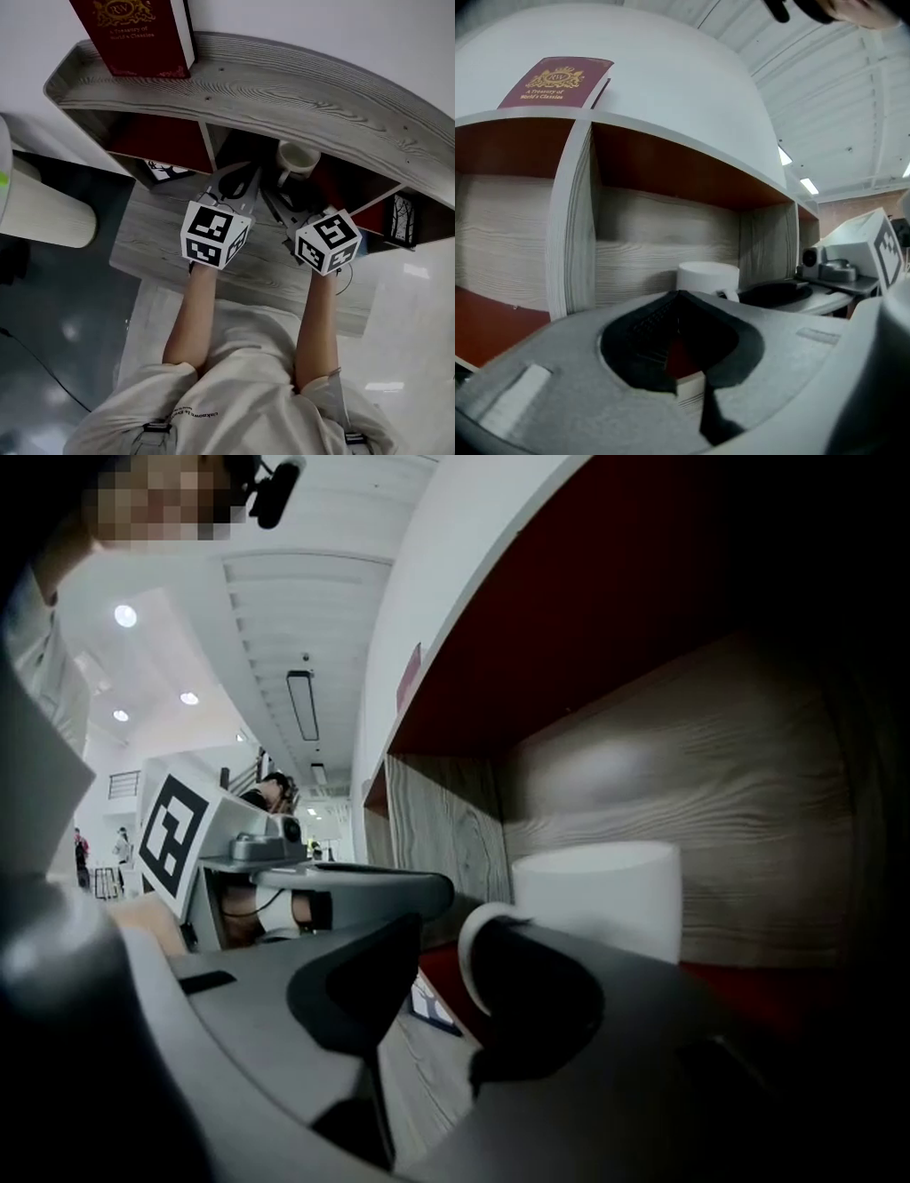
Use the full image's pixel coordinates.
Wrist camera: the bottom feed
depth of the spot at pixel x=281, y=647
48.5 inches
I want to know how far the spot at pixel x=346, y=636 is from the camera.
53.1 inches
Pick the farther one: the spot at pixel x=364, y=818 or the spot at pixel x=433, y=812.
the spot at pixel x=364, y=818
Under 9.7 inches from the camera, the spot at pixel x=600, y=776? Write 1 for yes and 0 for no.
1
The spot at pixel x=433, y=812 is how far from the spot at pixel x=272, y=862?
5.8 inches
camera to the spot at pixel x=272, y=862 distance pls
4.0 inches
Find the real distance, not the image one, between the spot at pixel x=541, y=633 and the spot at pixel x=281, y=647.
90.1 inches
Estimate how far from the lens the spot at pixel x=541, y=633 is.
3.2 inches
